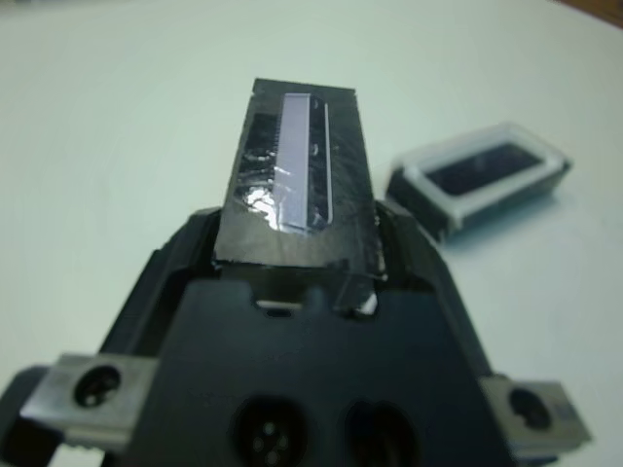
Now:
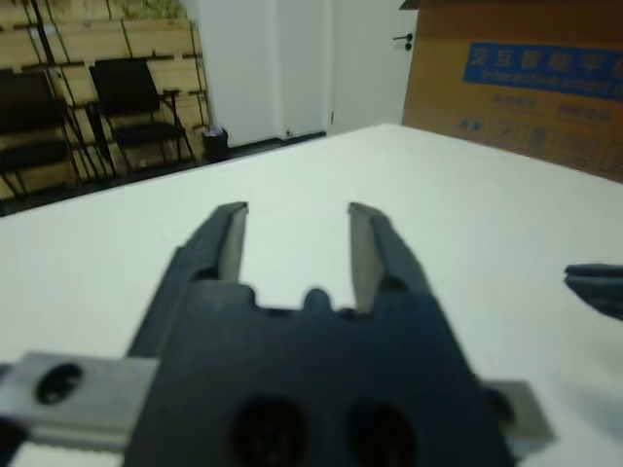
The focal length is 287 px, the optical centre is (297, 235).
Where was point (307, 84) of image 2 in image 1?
out of view
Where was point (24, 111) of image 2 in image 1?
out of view
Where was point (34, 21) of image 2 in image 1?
out of view
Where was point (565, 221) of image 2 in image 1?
out of view
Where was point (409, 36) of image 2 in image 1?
out of view
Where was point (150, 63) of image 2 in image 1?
out of view
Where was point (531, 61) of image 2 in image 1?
out of view
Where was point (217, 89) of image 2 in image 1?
out of view
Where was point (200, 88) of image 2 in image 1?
out of view
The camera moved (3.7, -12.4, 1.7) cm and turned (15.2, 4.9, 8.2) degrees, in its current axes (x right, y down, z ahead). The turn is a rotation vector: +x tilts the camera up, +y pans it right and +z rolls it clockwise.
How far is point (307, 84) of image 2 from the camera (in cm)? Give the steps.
In image 1: out of view, so can't triangulate
Estimated depth: about 299.1 cm
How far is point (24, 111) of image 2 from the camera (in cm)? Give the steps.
In image 1: out of view, so can't triangulate
Estimated depth: about 202.7 cm
